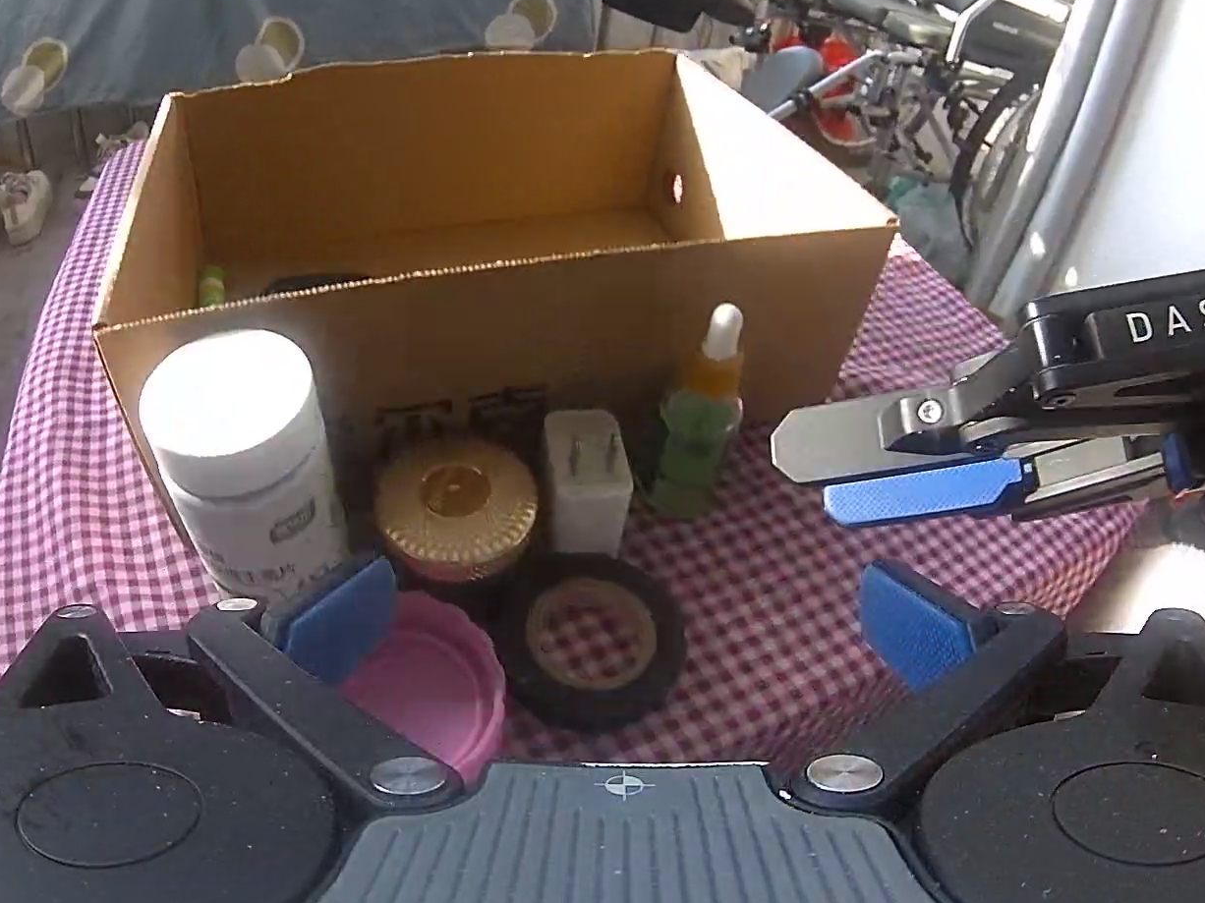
Question: Were the wrist camera rolled upside down about its lens axis, would the green tube show up to the right or left of the black tape roll?
Options: right | left
Answer: right

Question: If the green dropper bottle at (700, 421) were pulled directly toward the green tube, would it move to the left or right in the image?
Options: right | left
Answer: left

Question: Would the green tube lead if the green tube and the white bottle at (243, 460) got reeled in toward the camera together?
Options: no | yes
Answer: no

Question: With only rightward moves allowed in the camera's view, which of the white bottle at (243, 460) or the black tape roll should be moved to close the gap between them?
Options: the black tape roll | the white bottle
Answer: the white bottle

Question: Reading the objects left to right like words in a sentence, does the green dropper bottle at (700, 421) come before or after the pink lid?
Options: after | before
Answer: after

Question: Compared with the green tube, does the black tape roll have more room between it and the photo's bottom edge?
Options: no | yes
Answer: no

